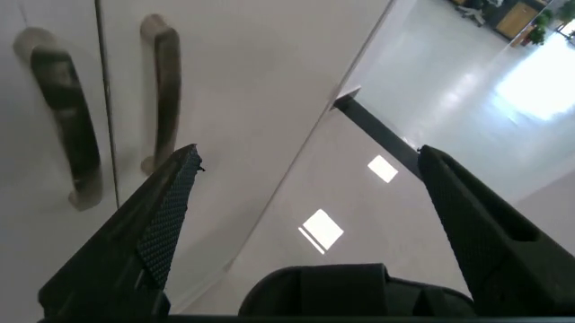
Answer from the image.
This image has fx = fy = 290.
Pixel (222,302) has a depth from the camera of seven hundred thirty-two millimetres.
